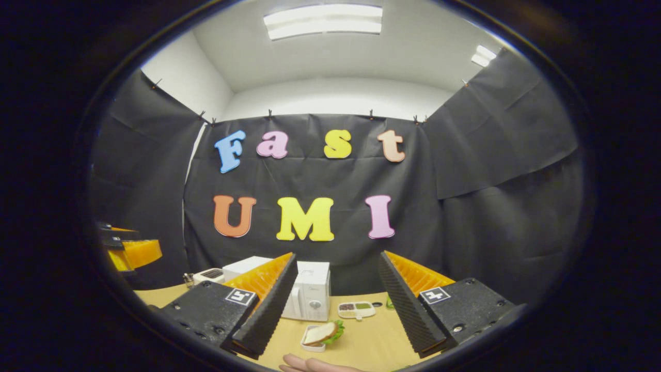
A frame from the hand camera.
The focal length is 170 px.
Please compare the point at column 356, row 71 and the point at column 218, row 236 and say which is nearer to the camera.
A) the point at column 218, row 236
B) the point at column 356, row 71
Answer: A
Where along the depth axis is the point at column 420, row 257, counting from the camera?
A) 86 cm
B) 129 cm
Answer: A
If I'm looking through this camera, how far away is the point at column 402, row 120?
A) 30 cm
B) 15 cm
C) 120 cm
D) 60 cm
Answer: C
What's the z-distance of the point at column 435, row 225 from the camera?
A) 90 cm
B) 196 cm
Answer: A
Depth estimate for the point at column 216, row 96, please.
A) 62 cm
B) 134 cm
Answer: B
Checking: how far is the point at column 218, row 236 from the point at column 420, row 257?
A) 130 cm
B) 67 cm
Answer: A
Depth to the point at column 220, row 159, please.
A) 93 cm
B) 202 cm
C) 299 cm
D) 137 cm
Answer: A
